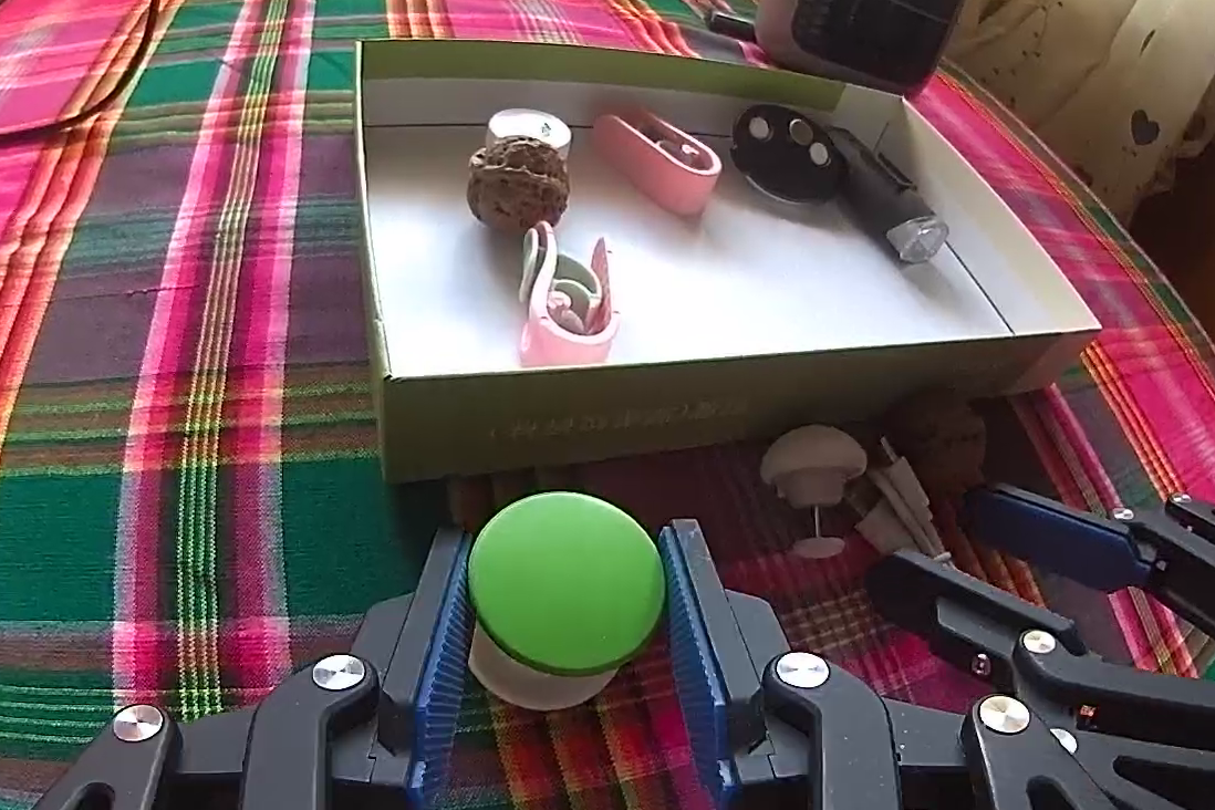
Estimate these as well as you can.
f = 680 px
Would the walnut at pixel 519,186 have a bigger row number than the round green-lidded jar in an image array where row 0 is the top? no
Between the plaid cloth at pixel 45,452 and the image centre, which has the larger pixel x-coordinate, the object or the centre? the centre
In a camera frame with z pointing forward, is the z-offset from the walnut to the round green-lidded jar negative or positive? negative
